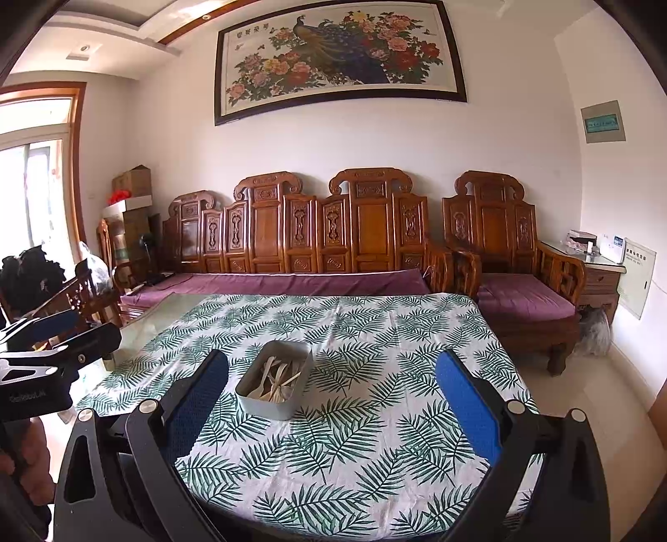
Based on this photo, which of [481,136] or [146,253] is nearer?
[481,136]

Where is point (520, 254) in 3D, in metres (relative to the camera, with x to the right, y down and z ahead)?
(1.233, -0.177, 1.351)

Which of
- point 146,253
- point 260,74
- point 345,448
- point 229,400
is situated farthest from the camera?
point 146,253

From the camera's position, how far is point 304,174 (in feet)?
5.265

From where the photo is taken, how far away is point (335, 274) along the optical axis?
1.568 meters

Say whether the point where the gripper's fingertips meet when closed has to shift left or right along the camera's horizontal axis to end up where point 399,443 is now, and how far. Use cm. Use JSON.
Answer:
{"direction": "right", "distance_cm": 11.7}

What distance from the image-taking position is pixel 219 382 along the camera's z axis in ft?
0.343

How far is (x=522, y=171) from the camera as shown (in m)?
1.278

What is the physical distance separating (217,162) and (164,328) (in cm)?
141.1

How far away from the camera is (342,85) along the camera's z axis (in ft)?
4.363

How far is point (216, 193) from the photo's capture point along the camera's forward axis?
1754mm

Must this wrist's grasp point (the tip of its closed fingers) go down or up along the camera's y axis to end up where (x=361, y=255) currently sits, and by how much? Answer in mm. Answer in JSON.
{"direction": "up", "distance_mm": 196}

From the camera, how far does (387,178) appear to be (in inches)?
58.04

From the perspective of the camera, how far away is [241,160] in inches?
64.59

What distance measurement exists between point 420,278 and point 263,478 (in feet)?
4.185

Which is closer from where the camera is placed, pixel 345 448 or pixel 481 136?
pixel 345 448

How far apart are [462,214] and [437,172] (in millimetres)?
306

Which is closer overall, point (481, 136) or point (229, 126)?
point (481, 136)

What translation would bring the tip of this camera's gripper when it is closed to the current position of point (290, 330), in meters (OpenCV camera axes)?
(-0.128, 0.115, 0.648)

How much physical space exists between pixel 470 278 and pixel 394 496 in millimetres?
944

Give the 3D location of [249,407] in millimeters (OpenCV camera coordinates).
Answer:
(-163, 249, 447)

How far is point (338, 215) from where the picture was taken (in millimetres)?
1581

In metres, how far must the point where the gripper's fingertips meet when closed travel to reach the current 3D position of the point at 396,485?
0.340

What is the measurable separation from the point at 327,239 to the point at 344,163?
20.31 inches

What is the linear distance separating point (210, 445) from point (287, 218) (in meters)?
1.465

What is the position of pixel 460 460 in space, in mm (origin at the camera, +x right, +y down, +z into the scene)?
(217, 301, 315)

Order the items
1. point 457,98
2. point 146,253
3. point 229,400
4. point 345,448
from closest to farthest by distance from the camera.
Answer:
1. point 345,448
2. point 229,400
3. point 457,98
4. point 146,253
